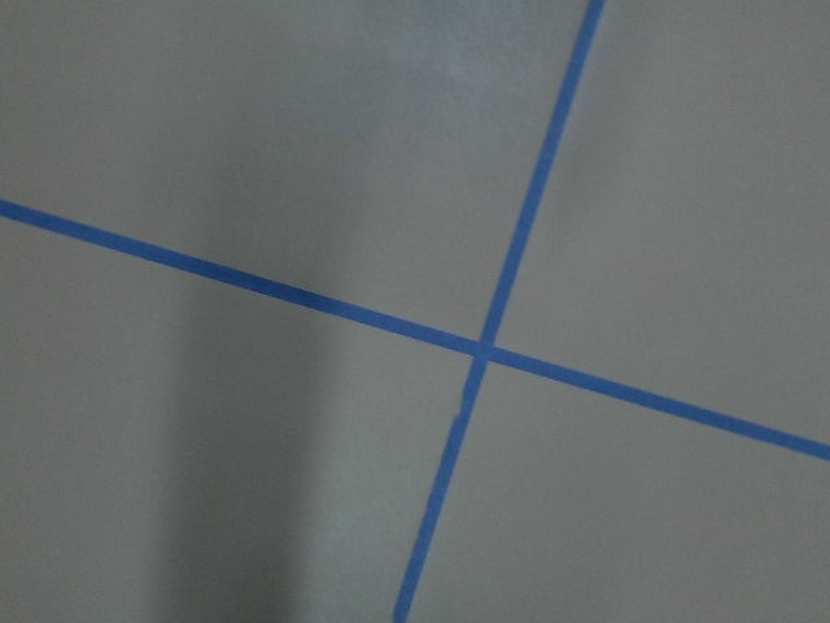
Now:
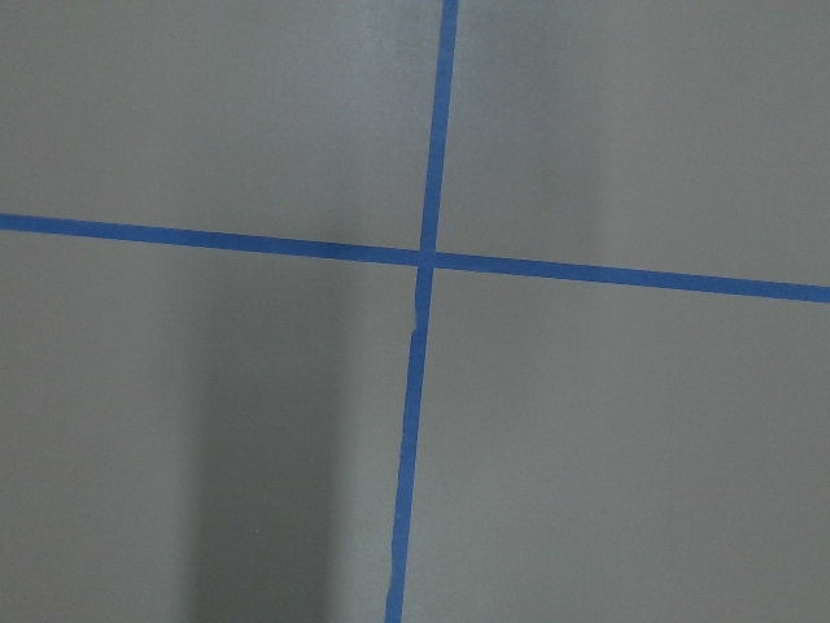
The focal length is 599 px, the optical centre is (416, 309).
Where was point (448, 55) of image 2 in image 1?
[547, 153]
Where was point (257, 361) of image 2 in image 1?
[301, 417]
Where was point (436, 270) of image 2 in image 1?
[491, 364]
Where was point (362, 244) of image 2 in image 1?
[425, 324]
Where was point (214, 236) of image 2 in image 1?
[282, 288]
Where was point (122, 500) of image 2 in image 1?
[147, 524]
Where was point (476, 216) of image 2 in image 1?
[540, 318]
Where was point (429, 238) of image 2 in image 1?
[491, 331]
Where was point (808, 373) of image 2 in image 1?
[807, 523]
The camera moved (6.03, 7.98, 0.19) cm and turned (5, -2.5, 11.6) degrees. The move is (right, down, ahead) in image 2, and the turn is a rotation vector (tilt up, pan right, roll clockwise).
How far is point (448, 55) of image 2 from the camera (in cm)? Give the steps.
Match in image 1: (547, 153)
Lens distortion: small
Without the rotation = (547, 153) rotated by (-5, 2.5, -11.6) degrees = (543, 181)
Parallax in y = 181 - 55 = 126 px
Pixels from centre = 181 - 309 = -128 px
Depth = (focal length * move down - pixels from centre * move ahead) / parallax = (599 * 7.98 - (-128) * 0.19) / 126 = (4780.02 - (-24.32)) / 126 = 4804.34 / 126 = 38.1 cm
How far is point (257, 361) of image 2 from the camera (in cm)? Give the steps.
Match in image 1: (301, 417)
Lens distortion: small
Without the rotation = (301, 417) rotated by (-5, 2.5, -11.6) degrees = (355, 490)
Parallax in y = 490 - 361 = 129 px
Pixels from centre = 490 - 309 = 181 px
Depth = (focal length * move down - pixels from centre * move ahead) / parallax = (599 * 7.98 - 181 * 0.19) / 129 = (4780.02 - 34.39) / 129 = 4745.63 / 129 = 36.8 cm
